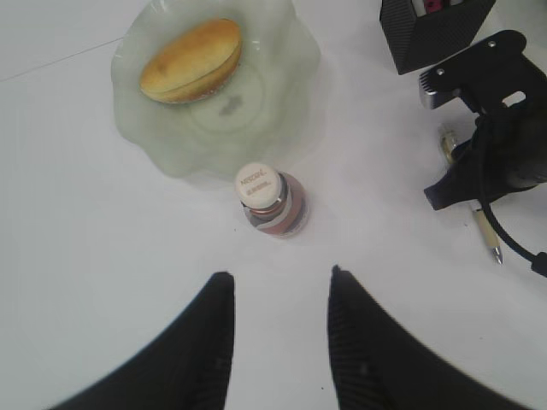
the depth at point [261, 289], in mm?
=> Approximately 440 millimetres
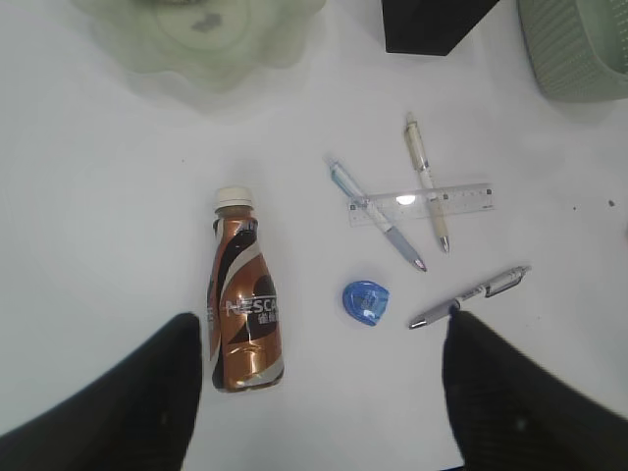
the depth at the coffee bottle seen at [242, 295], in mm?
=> Approximately 378 millimetres
